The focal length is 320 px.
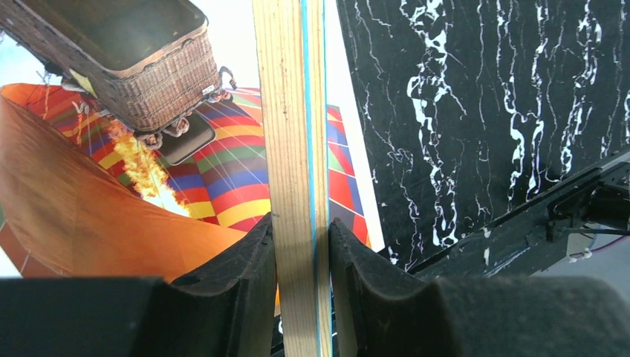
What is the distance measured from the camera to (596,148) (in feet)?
1.602

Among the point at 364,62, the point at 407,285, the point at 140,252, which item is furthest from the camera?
the point at 364,62

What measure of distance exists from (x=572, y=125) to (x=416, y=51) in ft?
1.000

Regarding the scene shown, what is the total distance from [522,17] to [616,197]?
31.9 cm

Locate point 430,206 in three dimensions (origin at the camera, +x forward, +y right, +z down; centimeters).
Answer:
(37.0, 14.0, 2.8)

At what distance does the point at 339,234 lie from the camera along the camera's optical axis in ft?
0.394

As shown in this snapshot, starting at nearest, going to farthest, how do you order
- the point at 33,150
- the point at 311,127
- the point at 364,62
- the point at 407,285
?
the point at 407,285, the point at 311,127, the point at 33,150, the point at 364,62

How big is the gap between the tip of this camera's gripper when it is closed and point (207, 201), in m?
0.135

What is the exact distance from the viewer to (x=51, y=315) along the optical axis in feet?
0.102

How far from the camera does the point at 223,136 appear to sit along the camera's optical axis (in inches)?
9.92

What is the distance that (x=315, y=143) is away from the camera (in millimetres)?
113

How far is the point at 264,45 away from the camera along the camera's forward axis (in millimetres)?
100

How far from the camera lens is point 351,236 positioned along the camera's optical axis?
0.118 metres

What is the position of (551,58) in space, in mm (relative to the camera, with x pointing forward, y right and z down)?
(397, 304, -154)

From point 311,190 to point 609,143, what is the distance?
0.614 metres

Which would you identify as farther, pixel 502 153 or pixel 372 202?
pixel 502 153

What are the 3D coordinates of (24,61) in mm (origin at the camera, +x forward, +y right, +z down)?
(193, -174, -73)

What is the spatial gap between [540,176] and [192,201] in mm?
459

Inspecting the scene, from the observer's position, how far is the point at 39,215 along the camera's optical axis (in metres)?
0.214

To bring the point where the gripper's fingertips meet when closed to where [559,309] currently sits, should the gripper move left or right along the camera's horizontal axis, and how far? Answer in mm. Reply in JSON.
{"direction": "right", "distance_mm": 27}

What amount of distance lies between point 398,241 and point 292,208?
0.892ft

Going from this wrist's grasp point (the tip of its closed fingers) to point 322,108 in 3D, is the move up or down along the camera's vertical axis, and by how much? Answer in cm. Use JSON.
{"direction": "up", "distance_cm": 4.4}

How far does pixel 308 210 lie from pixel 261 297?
0.113 ft

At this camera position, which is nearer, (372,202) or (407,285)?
(407,285)

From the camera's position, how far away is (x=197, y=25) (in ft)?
0.743

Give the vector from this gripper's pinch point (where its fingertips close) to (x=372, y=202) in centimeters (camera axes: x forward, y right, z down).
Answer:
(17.8, 6.7, 0.4)
